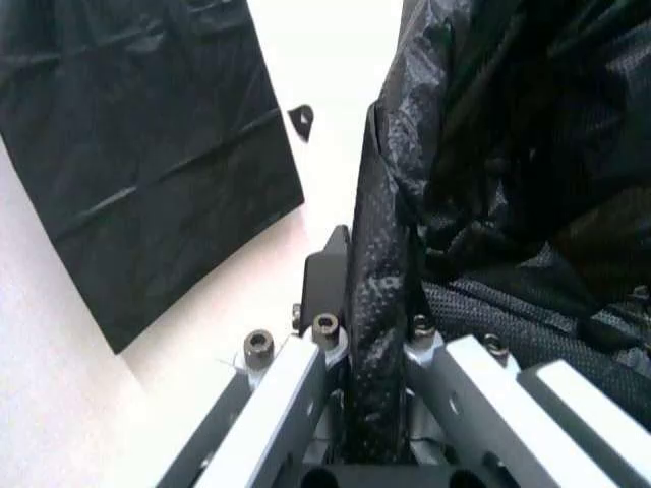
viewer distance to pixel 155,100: 39 centimeters
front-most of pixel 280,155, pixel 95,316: Pixel 95,316
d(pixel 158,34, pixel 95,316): 25 centimeters
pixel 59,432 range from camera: 39 centimeters
